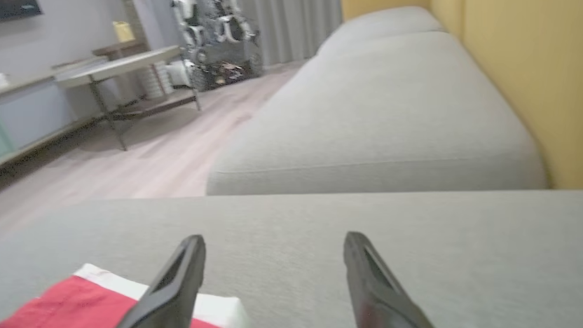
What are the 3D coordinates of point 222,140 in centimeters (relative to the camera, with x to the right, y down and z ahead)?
(-37.9, -12.7, 191.4)

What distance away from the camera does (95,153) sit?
218.4cm

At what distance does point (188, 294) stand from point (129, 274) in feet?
0.908

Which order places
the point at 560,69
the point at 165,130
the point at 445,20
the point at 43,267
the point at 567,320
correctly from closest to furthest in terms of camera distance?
the point at 567,320 < the point at 43,267 < the point at 560,69 < the point at 445,20 < the point at 165,130

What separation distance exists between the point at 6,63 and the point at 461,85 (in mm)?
2682

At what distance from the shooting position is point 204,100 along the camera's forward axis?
2957mm

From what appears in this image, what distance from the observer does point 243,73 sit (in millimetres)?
3406

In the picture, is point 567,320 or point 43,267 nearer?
point 567,320

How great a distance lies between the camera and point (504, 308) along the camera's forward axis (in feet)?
0.690

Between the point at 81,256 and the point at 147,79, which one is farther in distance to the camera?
the point at 147,79

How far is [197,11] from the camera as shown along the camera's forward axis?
364.3 cm

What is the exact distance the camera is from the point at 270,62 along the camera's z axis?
3909 millimetres

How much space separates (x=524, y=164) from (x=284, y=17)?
353.8 centimetres

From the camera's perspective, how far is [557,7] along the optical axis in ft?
1.775

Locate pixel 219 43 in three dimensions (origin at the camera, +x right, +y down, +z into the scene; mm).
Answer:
(-685, -1126, 3430)

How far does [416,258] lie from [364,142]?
332 mm

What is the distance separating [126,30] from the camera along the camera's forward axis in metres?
3.028

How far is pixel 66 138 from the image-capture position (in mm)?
2734

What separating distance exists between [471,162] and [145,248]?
1.491 ft

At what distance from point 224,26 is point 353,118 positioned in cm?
310.7

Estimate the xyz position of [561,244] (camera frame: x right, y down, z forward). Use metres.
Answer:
(0.201, 0.059, 0.258)

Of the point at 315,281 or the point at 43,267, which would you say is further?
the point at 43,267

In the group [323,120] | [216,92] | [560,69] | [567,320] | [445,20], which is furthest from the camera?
[216,92]
